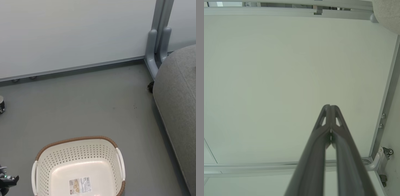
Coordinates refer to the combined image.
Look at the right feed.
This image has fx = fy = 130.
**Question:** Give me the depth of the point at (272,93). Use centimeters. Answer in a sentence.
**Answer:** Measured from the camera, the point at (272,93) is 77.7cm away.

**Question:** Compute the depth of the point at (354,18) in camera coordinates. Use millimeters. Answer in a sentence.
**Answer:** Relative to the camera, the point at (354,18) sits at a depth of 556mm.

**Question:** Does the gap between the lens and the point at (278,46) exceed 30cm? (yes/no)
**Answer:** yes

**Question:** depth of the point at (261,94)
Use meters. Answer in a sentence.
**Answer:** Measured from the camera, the point at (261,94) is 0.788m away.

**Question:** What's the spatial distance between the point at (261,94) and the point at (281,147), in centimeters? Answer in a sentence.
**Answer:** The distance of the point at (261,94) from the point at (281,147) is about 40.4cm.

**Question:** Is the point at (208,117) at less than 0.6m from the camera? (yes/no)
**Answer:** no

